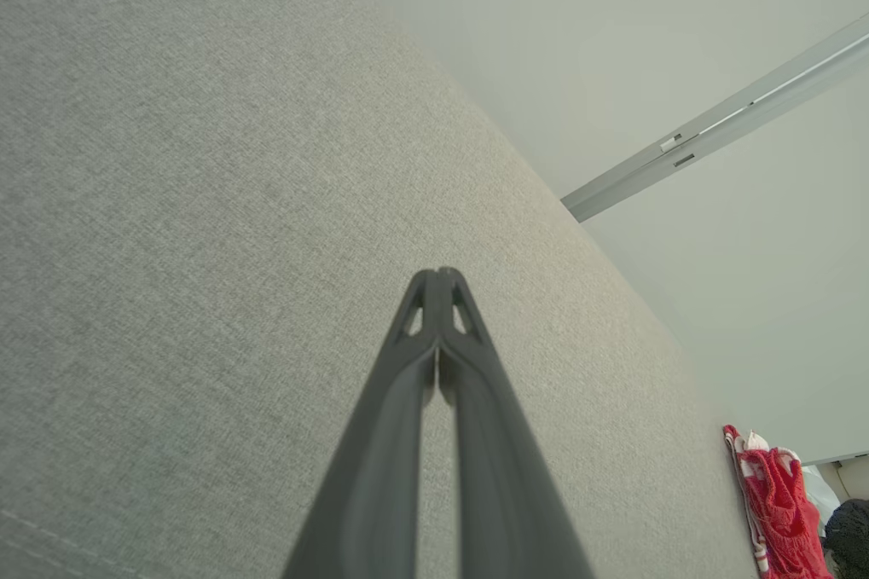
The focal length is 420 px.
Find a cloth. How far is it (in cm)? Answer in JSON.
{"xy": [788, 552], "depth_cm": 41.0}
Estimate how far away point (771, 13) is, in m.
0.580
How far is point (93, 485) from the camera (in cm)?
13.1
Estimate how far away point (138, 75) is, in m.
0.187
